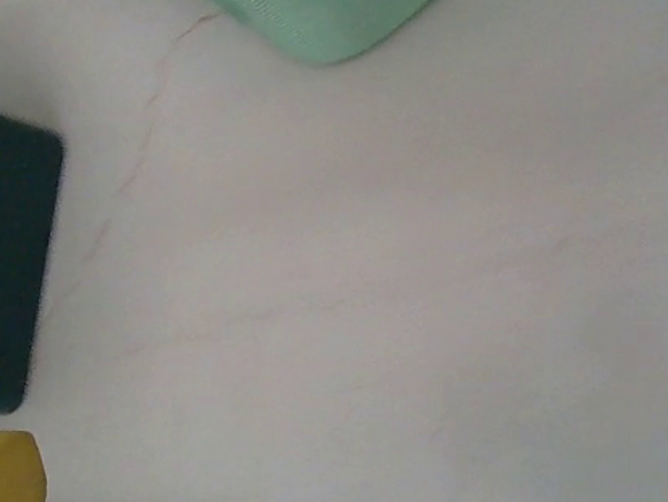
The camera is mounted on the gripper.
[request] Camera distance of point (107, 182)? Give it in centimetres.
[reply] 26.6cm
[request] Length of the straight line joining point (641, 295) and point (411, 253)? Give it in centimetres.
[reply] 7.0cm
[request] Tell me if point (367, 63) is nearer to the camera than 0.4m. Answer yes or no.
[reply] yes
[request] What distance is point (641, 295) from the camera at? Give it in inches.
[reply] 7.0in
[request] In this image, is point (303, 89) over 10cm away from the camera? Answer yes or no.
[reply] yes
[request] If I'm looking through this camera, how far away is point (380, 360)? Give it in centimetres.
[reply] 20.9cm
